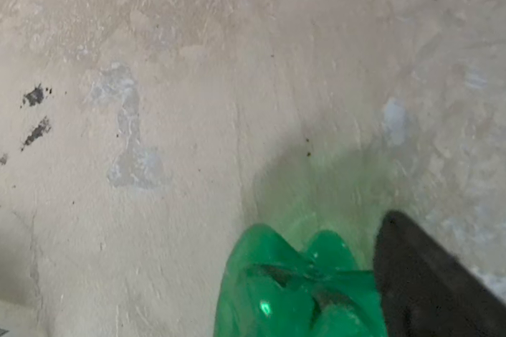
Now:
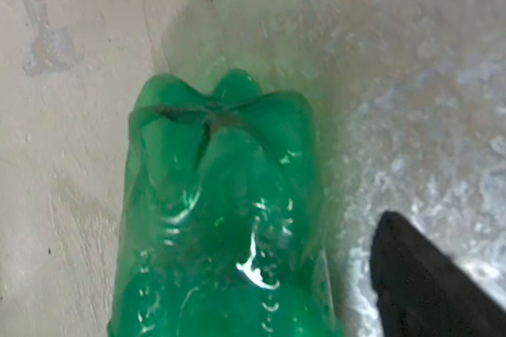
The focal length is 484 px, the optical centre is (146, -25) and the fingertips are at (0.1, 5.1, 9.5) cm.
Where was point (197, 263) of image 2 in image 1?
out of view
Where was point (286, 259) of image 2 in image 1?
out of view
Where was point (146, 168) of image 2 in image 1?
[261, 332]
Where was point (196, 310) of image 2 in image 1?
out of view
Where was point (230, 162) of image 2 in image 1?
out of view
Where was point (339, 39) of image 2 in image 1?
[434, 222]
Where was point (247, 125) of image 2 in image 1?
[353, 304]
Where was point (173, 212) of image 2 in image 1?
out of view
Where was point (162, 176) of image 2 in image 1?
out of view
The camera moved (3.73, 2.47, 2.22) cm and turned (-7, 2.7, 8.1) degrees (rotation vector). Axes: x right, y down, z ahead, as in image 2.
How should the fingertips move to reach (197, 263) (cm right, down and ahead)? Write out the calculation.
Same point in image 1: out of view, so can't triangulate
Depth ≈ 13.6 cm
Right of the camera ≈ 1.4 cm
Down from the camera ≈ 7.6 cm
From the fingertips = (right, down, depth) − fingertips = (1.4, 7.6, 13.6) − (0.1, 5.1, 9.5) = (1.3, 2.5, 4.1) cm
Between the fingers? no
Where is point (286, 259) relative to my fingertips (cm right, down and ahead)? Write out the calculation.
Same point in image 1: out of view, so can't triangulate
Depth ≈ 13.0 cm
Right of the camera ≈ 3.8 cm
Down from the camera ≈ 7.1 cm
From the fingertips = (right, down, depth) − fingertips = (3.8, 7.1, 13.0) − (0.1, 5.1, 9.5) = (3.7, 2.0, 3.5) cm
Between the fingers? no
